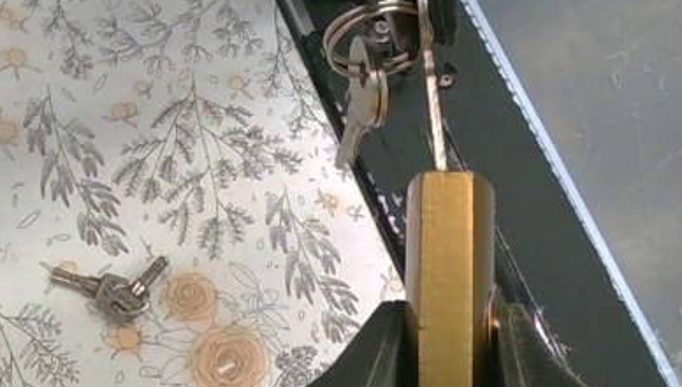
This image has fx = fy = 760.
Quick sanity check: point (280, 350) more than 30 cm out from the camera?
Yes

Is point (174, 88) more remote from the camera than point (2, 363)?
Yes

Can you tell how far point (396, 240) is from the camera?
Approx. 45.9 cm

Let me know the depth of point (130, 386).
Approx. 40.7 cm

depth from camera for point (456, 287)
Approx. 11.6 cm

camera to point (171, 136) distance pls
Approx. 46.8 cm

